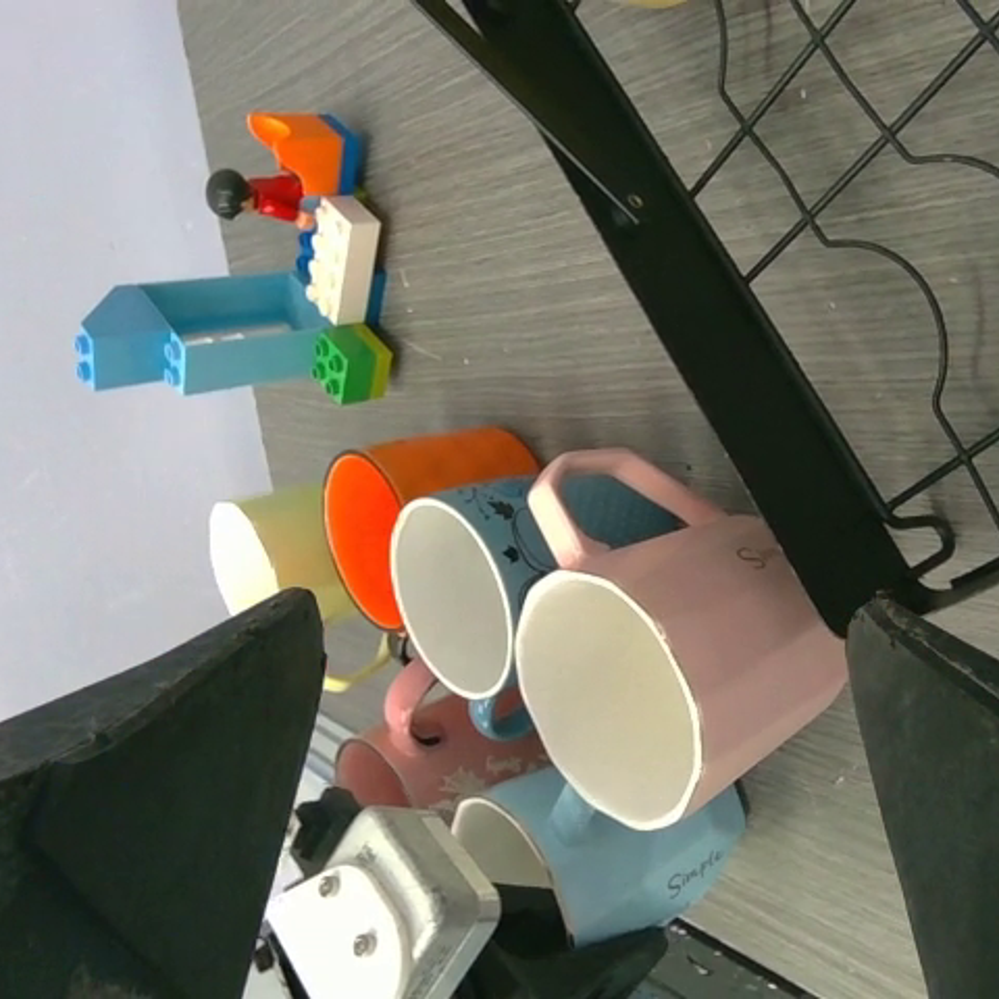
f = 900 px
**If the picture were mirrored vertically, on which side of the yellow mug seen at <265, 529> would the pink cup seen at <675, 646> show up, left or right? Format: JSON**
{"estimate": "right"}

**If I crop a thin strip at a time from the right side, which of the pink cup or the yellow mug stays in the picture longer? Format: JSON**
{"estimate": "the yellow mug"}

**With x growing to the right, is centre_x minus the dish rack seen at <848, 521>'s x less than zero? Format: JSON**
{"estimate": "yes"}

